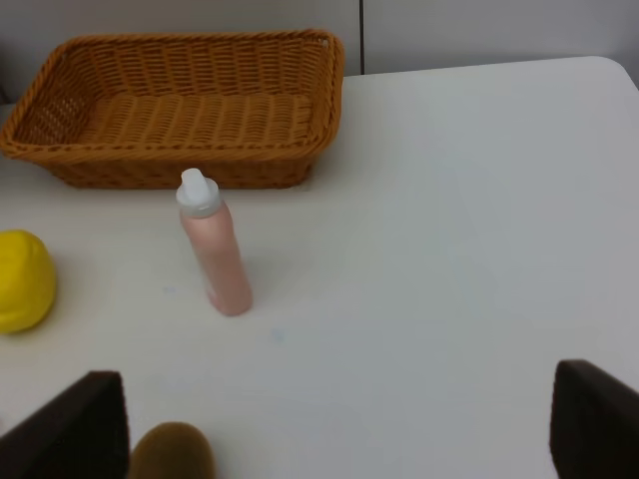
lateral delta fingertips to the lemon 21.6 centimeters left.
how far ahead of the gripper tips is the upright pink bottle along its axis Approximately 27.3 centimeters.
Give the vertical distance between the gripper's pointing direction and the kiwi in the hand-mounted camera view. 17.1 centimeters down.
